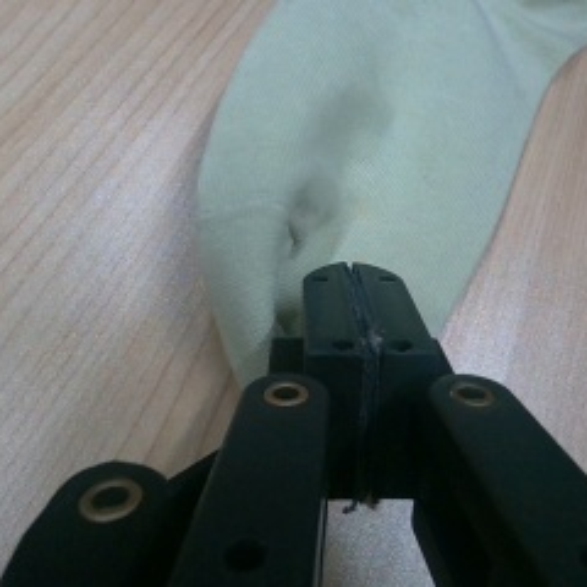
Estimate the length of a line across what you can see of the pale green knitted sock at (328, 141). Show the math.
Real span ≈ 7.2 cm
Endpoints: (229, 90), (493, 228)
Span in pixels = √((493 - 229)² + (228 - 90)²) = 298 px
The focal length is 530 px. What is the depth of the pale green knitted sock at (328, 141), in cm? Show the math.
Depth = focal length · real span / span in pixels = 530 · 7.2 / 298 = 12.8 cm
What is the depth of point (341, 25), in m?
0.130
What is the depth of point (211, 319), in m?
0.106
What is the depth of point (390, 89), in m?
0.137
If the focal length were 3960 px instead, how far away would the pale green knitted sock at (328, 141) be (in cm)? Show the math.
Depth = focal length · real span / span in pixels = 3960 · 7.2 / 298 = 95.7 cm
